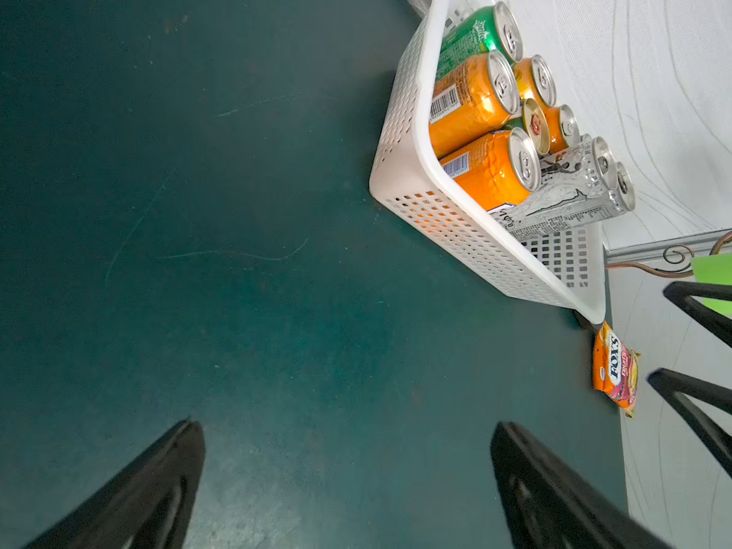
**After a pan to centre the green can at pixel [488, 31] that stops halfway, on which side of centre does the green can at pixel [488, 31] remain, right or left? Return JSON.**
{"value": "right"}

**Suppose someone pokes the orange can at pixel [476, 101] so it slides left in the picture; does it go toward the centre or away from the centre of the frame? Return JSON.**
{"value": "toward the centre"}

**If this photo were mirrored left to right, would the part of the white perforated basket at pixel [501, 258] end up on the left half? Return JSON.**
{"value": "yes"}

